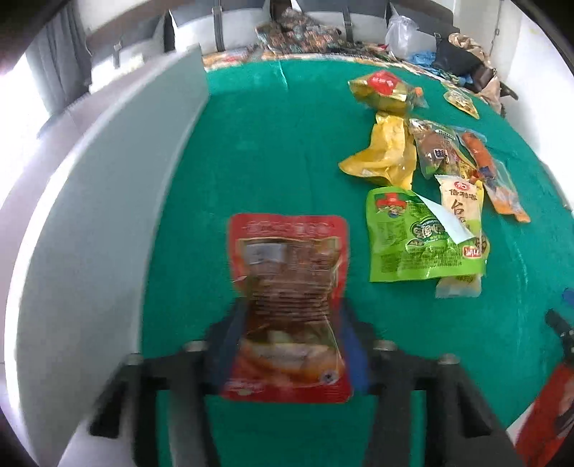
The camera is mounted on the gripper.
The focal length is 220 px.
Point to a green counter. [273, 144]
Identify whichever of the spot at pixel [203, 284] and the spot at pixel [250, 401] lies farther from the camera. spot at pixel [203, 284]
Can the camera see the green packet right now? yes
